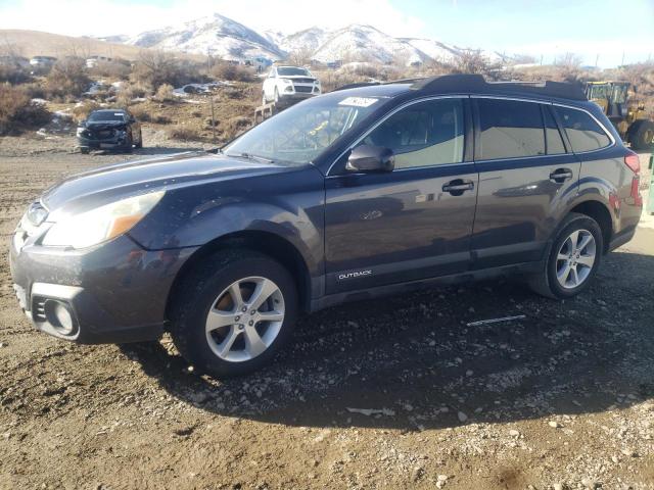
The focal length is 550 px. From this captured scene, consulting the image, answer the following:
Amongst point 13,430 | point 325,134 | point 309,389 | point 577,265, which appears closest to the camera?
point 13,430

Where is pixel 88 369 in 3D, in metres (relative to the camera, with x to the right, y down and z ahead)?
(-1.53, 0.80, 3.54)

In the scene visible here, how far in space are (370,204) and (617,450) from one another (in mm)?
2019

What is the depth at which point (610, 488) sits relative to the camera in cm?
265

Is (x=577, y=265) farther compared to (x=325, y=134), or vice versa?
(x=577, y=265)

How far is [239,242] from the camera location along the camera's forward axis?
3.46 meters

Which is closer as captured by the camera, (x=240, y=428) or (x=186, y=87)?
(x=240, y=428)

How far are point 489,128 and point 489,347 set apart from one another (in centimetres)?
170

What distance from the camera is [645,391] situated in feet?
11.7

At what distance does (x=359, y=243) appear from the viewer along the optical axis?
3.73 meters

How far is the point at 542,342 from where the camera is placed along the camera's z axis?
4215 millimetres

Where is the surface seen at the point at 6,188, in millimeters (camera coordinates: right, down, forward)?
(-6102, -1080, 10500)

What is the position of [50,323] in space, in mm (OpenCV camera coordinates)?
(-1584, 448, 3158)

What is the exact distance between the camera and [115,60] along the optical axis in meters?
51.0

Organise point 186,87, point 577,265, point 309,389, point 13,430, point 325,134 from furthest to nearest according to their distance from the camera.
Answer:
point 186,87 > point 577,265 > point 325,134 > point 309,389 > point 13,430

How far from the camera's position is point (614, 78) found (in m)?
52.7

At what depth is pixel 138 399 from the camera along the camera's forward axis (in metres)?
3.23

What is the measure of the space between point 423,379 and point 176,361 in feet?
5.36

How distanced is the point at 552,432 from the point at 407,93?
2482mm

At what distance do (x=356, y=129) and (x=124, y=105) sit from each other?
29.2m

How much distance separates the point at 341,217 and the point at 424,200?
2.23 feet

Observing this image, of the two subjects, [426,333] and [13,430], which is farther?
[426,333]

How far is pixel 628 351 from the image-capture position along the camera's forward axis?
4137 millimetres
